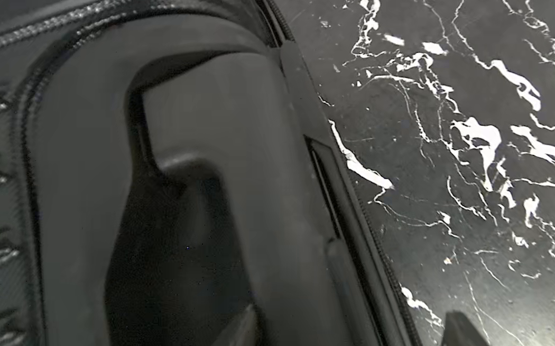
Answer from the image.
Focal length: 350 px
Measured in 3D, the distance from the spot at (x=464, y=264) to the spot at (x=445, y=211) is 0.037 m.
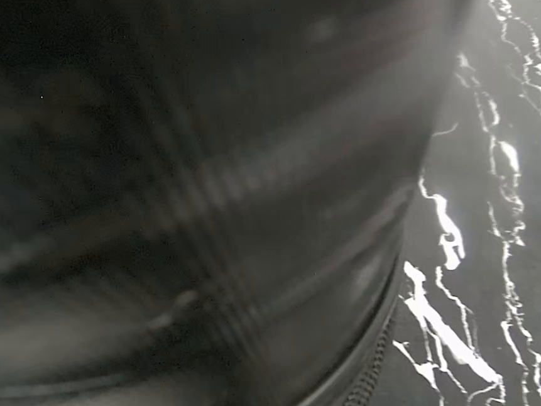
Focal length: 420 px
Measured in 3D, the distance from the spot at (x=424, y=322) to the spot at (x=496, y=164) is 0.128 m.
